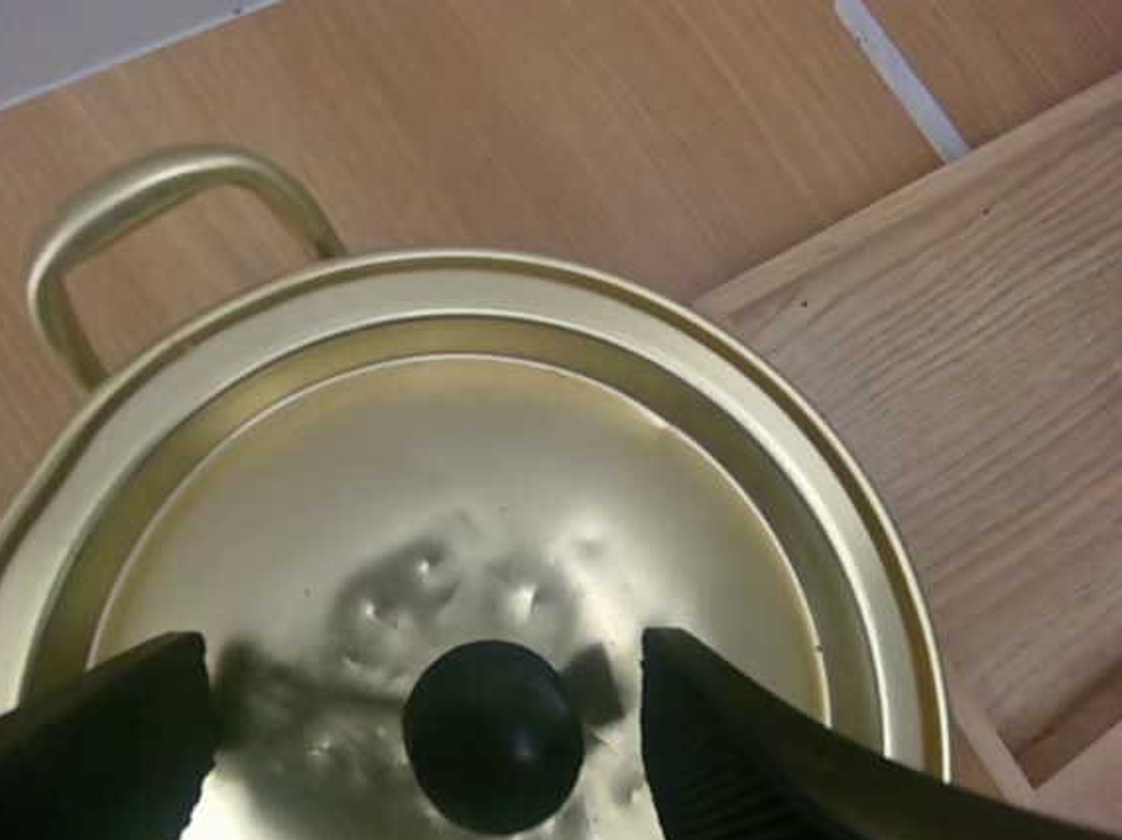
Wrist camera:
Question: Looking at the black knob located at x=495, y=736, how wide is it? In cm, please. Roughly is fine. Number only.
Answer: 2

Question: How far does the lid located at x=402, y=457 lie from the point of view of this shot? In cm, please. Roughly is fine. Number only.
Answer: 14

